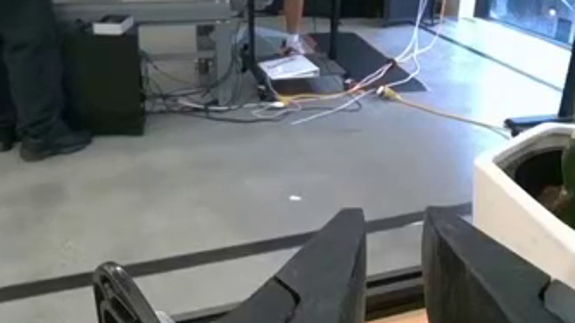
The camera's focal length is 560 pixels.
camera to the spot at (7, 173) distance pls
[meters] 2.16 m
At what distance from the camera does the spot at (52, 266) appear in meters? 1.66 m
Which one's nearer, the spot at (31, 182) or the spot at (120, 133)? The spot at (31, 182)
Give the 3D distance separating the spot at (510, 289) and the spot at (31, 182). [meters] 2.25 m
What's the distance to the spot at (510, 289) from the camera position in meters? 0.07 m
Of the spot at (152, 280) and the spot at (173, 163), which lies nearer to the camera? The spot at (152, 280)
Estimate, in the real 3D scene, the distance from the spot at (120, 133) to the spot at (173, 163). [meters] 0.39 m
